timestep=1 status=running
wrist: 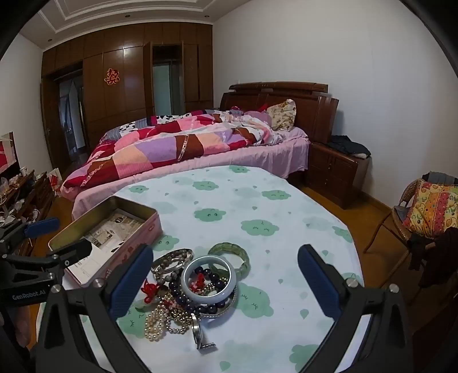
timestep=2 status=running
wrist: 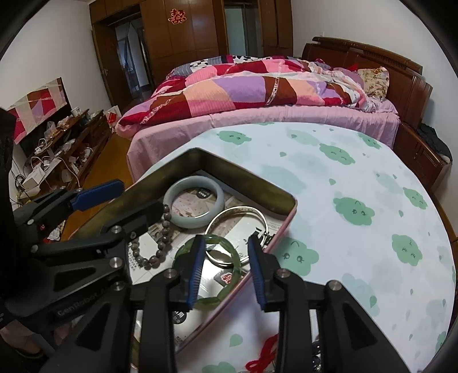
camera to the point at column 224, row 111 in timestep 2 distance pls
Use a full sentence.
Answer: From the lens, the point at column 224, row 111 in timestep 2 is about 74.4 cm away.
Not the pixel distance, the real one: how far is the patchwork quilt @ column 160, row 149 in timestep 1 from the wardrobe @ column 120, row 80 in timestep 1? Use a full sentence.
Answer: distance from the patchwork quilt @ column 160, row 149 in timestep 1 to the wardrobe @ column 120, row 80 in timestep 1 is roughly 264.7 cm
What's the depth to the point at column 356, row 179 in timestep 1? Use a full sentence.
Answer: The distance from the camera to the point at column 356, row 179 in timestep 1 is 117.4 cm.
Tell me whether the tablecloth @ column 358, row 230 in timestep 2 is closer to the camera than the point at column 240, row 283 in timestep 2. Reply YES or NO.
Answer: NO
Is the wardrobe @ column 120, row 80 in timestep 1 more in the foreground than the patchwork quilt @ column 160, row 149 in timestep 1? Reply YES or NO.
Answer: NO
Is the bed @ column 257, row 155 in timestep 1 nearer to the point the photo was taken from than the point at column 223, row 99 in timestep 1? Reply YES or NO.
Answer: YES
